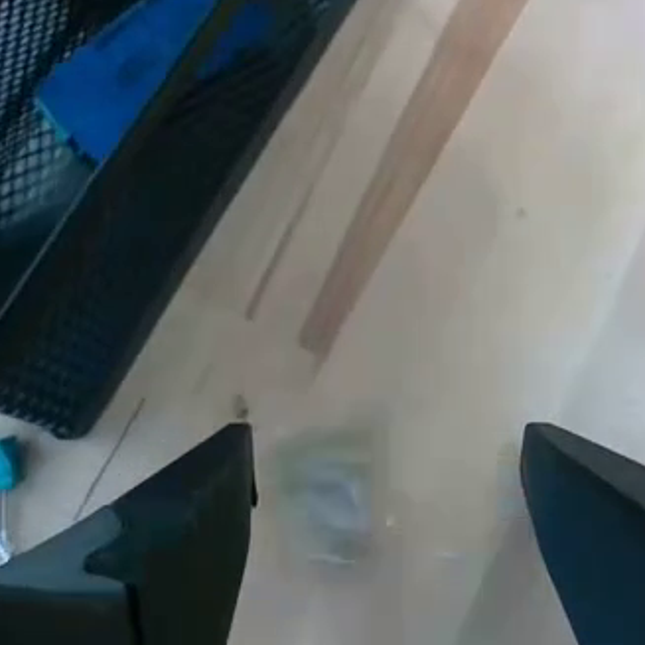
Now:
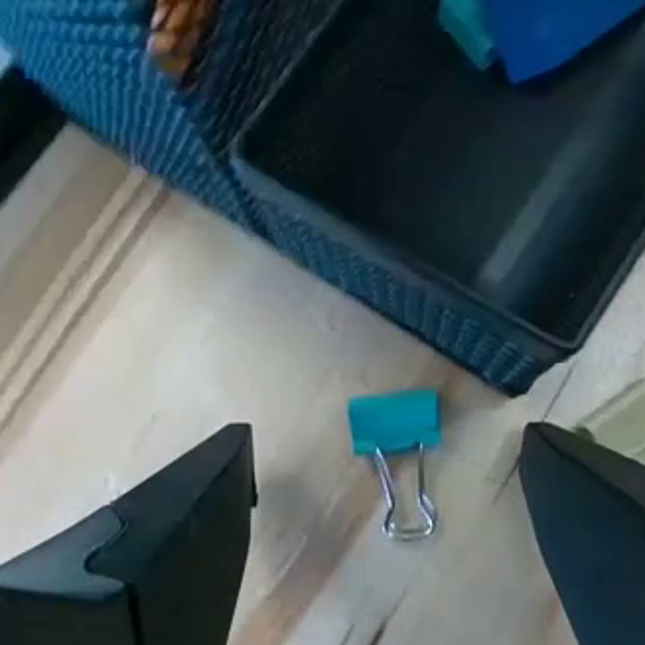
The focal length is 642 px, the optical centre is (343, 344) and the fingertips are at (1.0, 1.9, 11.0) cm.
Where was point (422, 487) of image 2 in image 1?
[1, 526]
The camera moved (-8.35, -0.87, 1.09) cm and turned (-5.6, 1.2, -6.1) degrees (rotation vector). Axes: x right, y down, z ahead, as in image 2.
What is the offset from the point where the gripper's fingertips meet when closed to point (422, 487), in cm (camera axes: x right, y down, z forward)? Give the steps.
Same point in image 1: (1, 526)
Lens distortion: small
Corrected for the turn = (1, 526) rotated by (5.6, -1.2, 6.1) degrees = (-23, 424)
Disparity in x = -23 - 422 = -445 px
Pixels from centre = -23 - 343 = -366 px
Depth = (focal length · move right - pixels from centre · move ahead) / disparity = (642 · (-8.35) - (-366) · 1.09) / (-445) = (-5360.7 - (-398.94)) / (-445) = -4961.76 / (-445) = 11.2 cm
Right of the camera = (x - centre x) · depth / focal length = (422 - 343) · 11.2 / 642 = 1.4 cm
Down from the camera = (y - centre y) · depth / focal length = (487 - 344) · 11.2 / 642 = 2.5 cm
Offset = (right, down, depth) - fingertips = (1.4, 2.5, 11.2) - (1.0, 1.9, 11.0) = (0.4, 0.6, 0.2) cm
If I closed now, would that point be between the fingertips? yes
